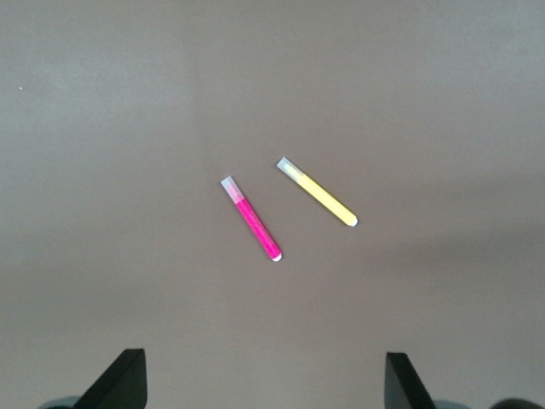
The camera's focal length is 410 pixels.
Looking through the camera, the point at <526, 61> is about 49 centimeters away.
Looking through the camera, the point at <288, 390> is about 61 centimeters away.
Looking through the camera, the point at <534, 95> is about 50 centimeters away.
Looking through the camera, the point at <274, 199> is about 55 centimeters away.
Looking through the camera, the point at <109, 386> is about 12 centimeters away.
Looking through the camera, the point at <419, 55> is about 50 centimeters away.
